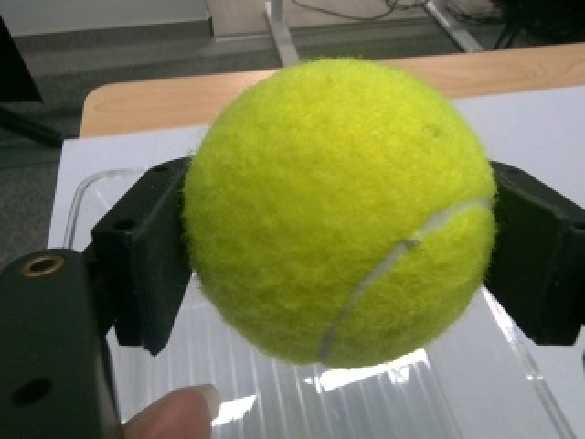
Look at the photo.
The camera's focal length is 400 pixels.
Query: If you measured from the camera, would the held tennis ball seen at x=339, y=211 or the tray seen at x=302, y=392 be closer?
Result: The held tennis ball
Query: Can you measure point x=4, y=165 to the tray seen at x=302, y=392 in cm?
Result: 134.3 cm
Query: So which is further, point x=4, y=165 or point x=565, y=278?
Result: Point x=4, y=165
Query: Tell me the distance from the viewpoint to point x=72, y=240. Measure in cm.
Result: 16.2 cm
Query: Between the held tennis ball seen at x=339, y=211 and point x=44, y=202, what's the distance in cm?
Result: 128.1 cm
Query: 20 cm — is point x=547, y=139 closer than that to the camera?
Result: No
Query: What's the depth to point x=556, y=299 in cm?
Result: 7.5 cm
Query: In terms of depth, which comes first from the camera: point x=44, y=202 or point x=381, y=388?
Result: Point x=381, y=388
